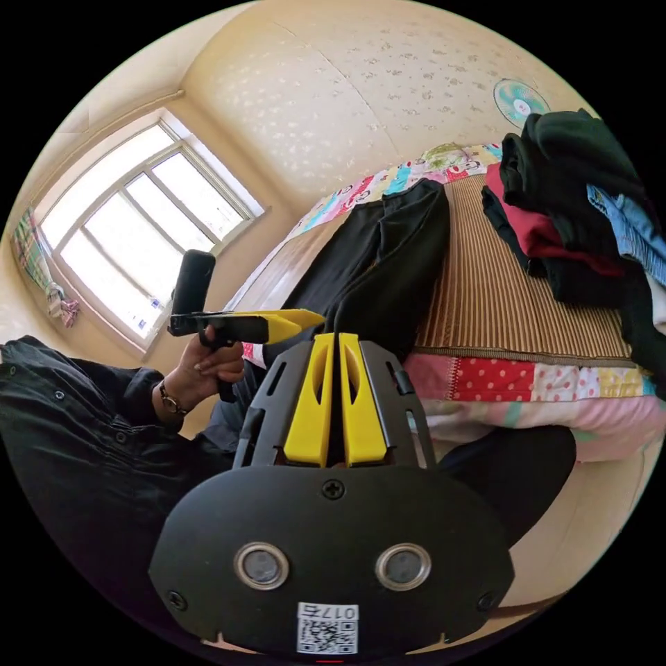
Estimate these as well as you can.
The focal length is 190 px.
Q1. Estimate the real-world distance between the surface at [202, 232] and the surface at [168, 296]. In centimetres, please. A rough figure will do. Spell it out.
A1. Sixty-four centimetres.

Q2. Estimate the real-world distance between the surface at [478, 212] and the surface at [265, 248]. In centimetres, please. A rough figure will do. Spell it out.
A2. One hundred sixty-eight centimetres.

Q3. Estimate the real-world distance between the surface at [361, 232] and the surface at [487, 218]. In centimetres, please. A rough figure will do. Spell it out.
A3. Thirty-six centimetres.

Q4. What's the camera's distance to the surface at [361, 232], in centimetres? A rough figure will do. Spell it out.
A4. Fifty-four centimetres.

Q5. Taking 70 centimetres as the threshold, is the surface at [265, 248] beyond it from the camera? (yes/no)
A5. Yes.

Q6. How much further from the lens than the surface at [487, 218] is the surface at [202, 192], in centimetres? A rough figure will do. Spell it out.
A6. Ninety-six centimetres.

